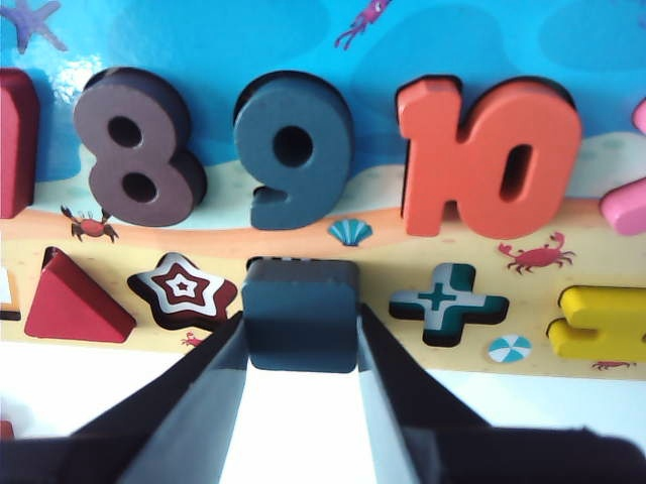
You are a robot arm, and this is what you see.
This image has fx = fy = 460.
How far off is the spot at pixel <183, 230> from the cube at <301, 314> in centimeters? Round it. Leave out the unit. 4
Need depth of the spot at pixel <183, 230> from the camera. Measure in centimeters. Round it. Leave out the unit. 14
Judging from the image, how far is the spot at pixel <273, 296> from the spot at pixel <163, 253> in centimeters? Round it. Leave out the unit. 4
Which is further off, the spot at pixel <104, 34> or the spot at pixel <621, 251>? spot at pixel <621, 251>
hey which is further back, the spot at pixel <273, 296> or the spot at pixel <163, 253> spot at pixel <163, 253>
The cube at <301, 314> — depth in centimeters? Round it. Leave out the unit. 12
